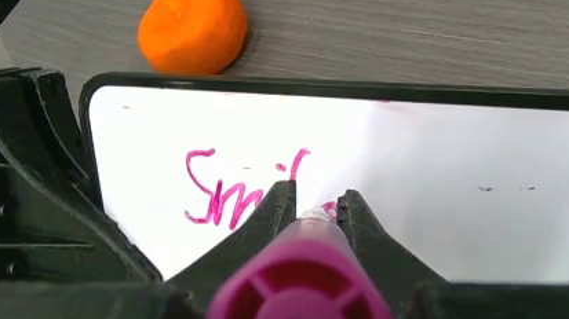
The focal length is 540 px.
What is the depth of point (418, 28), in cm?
36.1
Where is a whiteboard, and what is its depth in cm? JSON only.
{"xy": [496, 194], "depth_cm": 17.0}
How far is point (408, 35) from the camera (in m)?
0.363
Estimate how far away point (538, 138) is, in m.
0.160
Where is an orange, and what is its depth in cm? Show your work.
Position in the image: (193, 26)
Opposite edges: (139, 24), (247, 24)
Span in the image = 247 - 139 = 108 px
True span ≈ 8.1 cm
Depth = focal length * true span / span in the image = 540 * 8.1 / 108 = 40.5 cm
